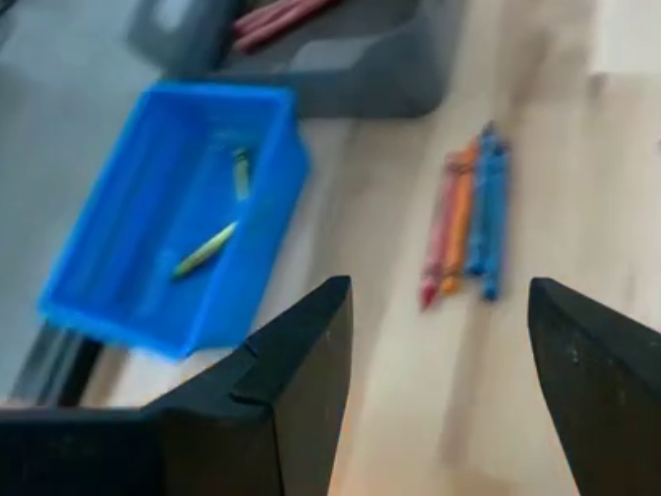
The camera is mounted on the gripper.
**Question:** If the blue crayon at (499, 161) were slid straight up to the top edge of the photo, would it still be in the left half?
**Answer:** no

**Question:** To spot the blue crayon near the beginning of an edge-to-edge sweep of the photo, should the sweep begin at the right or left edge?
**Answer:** right

